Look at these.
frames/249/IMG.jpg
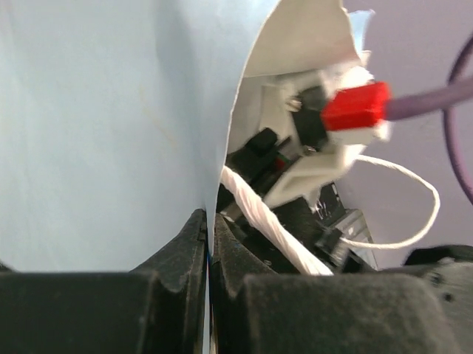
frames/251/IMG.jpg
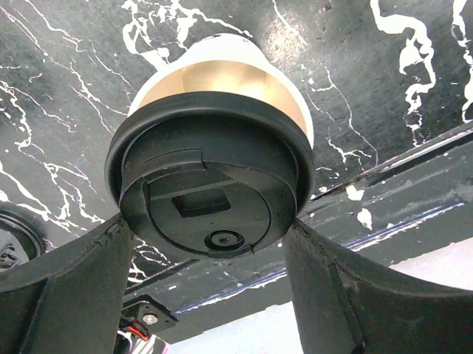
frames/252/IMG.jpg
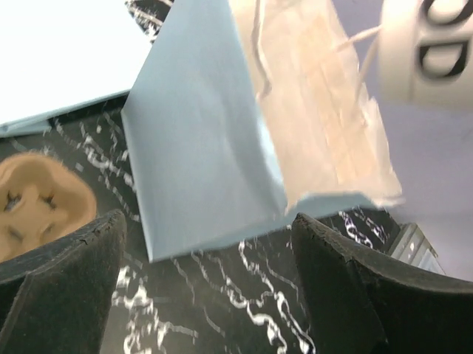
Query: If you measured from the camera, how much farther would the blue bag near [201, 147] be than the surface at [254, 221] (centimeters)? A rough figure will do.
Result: 5 cm
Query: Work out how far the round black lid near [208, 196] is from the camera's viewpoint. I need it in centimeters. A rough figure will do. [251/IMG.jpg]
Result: 12 cm
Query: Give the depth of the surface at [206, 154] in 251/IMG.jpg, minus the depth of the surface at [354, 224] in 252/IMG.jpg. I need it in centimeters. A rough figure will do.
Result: -52 cm
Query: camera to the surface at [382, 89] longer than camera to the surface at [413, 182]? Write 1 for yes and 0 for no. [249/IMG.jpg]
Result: 0
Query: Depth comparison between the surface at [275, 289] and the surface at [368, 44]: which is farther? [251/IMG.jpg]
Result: the surface at [275, 289]
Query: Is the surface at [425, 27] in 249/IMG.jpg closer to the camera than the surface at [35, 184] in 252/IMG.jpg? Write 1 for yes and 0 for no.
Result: 0
